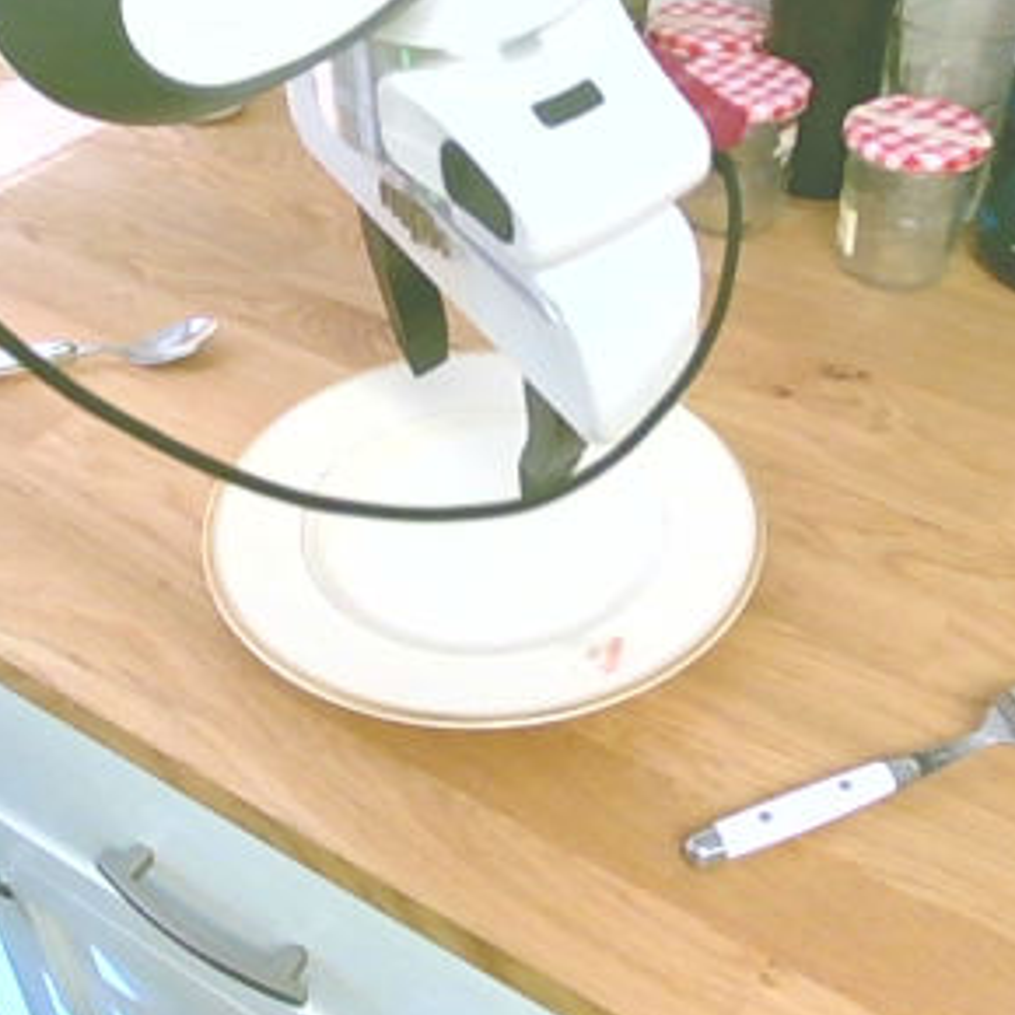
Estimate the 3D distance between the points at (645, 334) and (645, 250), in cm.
2.5
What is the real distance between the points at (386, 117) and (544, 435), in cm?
13.7
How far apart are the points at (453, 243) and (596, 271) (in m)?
0.082
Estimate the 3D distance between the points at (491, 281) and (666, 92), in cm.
8.7
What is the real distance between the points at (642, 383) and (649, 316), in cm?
2.4
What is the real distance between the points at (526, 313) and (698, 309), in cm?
5.4
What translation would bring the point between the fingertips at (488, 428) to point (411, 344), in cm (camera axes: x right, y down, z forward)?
-3.2, -3.5, 0.0
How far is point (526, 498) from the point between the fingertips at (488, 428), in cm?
4.8
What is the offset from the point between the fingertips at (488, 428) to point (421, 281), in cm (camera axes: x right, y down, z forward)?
-2.6, -5.8, -2.3
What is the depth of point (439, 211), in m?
0.452
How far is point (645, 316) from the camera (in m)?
0.398
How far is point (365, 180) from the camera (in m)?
0.498
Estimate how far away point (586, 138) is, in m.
0.375
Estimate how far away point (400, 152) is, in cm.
39.7
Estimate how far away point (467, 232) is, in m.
0.441
